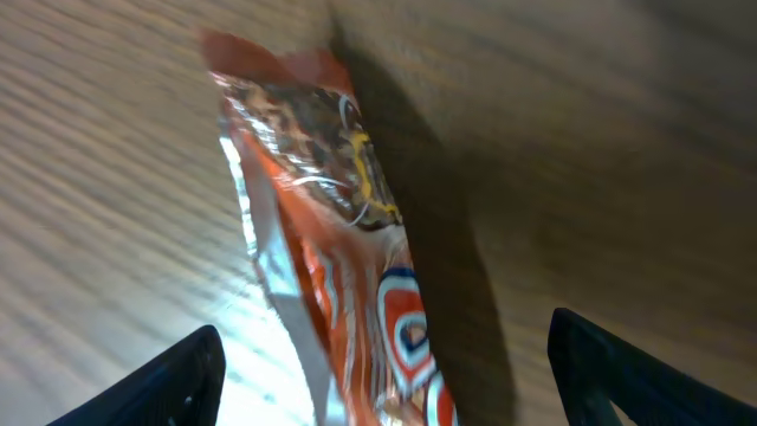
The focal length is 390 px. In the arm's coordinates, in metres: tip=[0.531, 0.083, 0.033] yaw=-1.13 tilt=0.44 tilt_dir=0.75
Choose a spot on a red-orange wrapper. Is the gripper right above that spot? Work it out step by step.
Red-orange wrapper: pixel (343, 272)
Where the gripper would land: (377, 343)
Gap right in the picture ≈ -0.011 m
Gap up in the picture ≈ 0.017 m
Picture right, in the arm's axes = (cos(yaw), sin(yaw)) = (cos(-1.13), sin(-1.13)) = (0.427, -0.904)
Picture up, in the arm's axes = (-sin(yaw), cos(yaw)) = (0.904, 0.427)
Move = gap right * picture right + gap up * picture up = -0.011 * (0.427, -0.904) + 0.017 * (0.904, 0.427) = (0.011, 0.017) m
New position = tip + move = (0.531, 0.083) + (0.011, 0.017) = (0.542, 0.100) m
Distance to move = sqrt(0.011^2 + 0.017^2) = 0.02025 m
Lined up (within 0.02 m)? 0.02025 >= 0.02, so no
